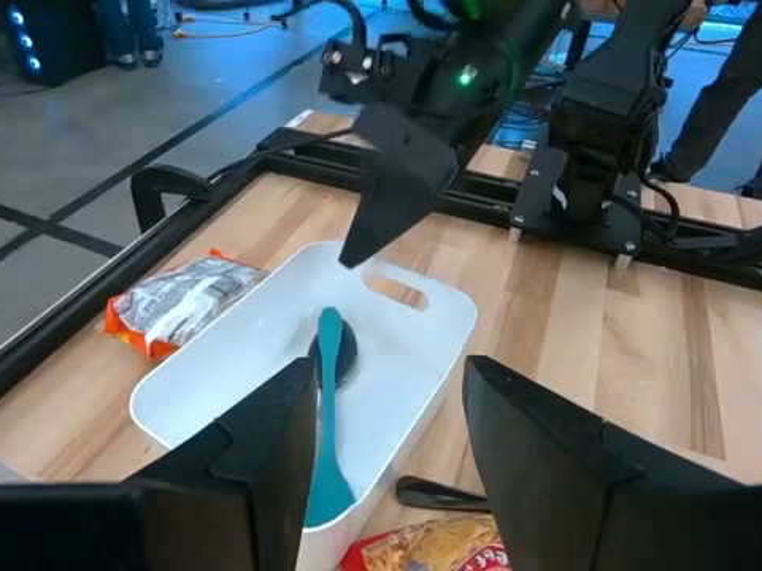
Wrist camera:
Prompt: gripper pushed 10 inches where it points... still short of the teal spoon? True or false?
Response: false

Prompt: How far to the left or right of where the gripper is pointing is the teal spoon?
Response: 0.9 inches to the left

